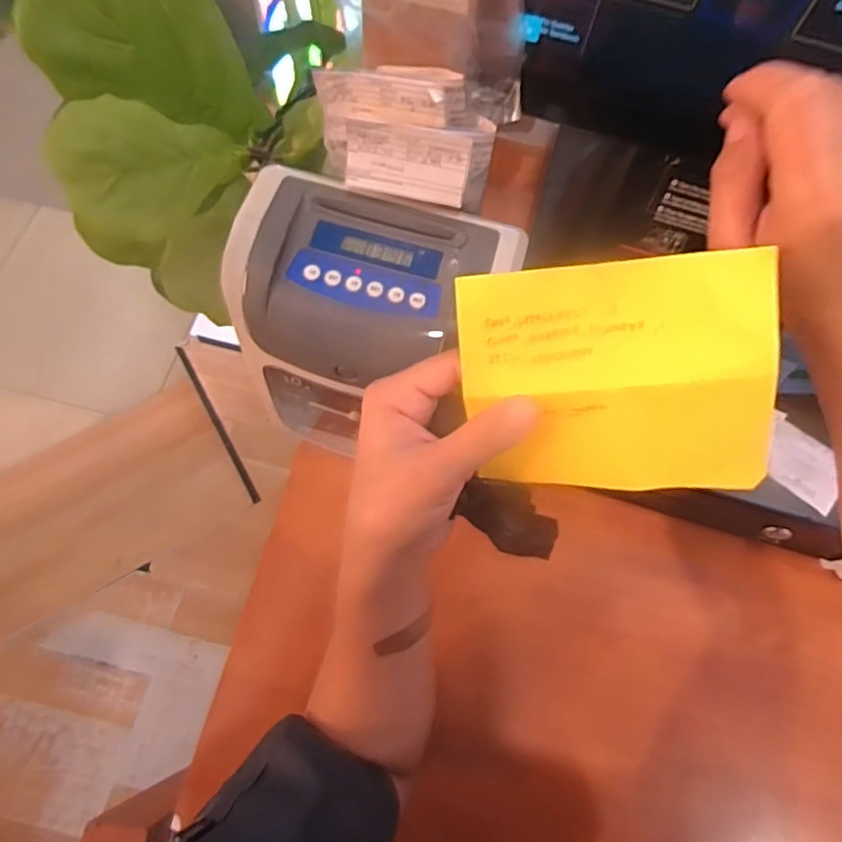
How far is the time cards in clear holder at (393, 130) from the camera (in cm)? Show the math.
Edge pixels: (323, 140), (494, 140)
Real size ≈ 10.0 cm
Apparent size = 494 - 323 = 171 px
Focal length ≈ 580 px
Depth = focal length · real size / apparent size = 580 · 10.0 / 171 = 33.9 cm
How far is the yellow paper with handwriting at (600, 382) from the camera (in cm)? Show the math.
Edge pixels: (459, 366), (779, 366)
Real size ≈ 13.8 cm
Apparent size = 779 - 459 = 320 px
Depth = focal length · real size / apparent size = 580 · 13.8 / 320 = 25.0 cm
